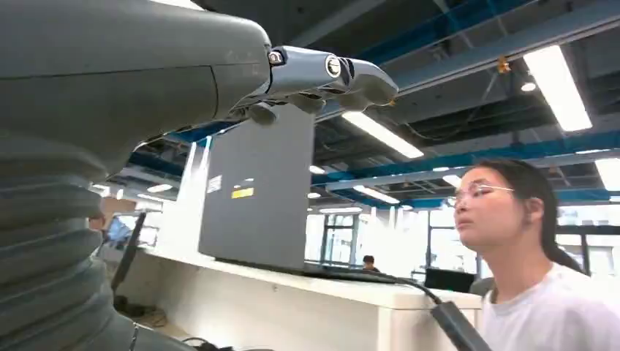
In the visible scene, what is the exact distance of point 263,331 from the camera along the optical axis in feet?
2.32

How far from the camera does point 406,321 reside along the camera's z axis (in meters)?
0.29

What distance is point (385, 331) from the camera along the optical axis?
0.28 m

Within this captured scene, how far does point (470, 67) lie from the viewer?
2208 millimetres

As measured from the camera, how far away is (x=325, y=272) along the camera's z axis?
0.39 m

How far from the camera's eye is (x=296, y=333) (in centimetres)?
62.7

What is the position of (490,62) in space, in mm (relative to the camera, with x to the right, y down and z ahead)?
(1203, -788, 2124)

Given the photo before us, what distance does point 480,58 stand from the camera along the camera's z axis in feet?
7.09

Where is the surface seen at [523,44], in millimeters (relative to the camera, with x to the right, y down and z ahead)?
(1340, -852, 1988)

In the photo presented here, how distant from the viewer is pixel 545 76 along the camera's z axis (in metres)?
2.16

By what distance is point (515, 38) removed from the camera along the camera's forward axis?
6.690 feet
